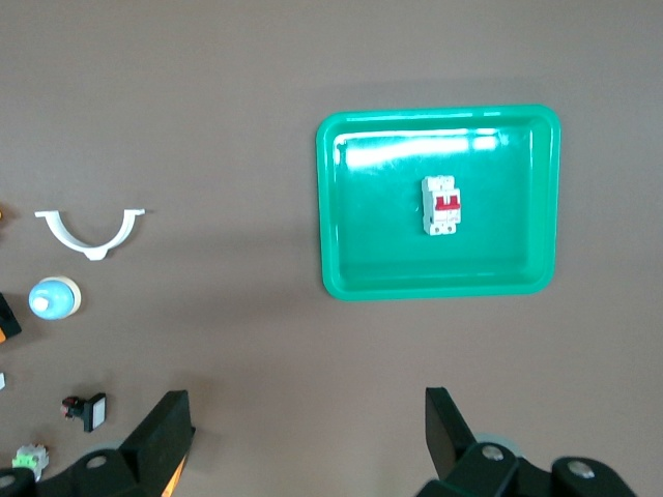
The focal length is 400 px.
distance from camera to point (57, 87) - 56.3 cm
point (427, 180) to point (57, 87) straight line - 53.7 cm
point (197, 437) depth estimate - 64.7 cm
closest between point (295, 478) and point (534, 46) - point (534, 46)
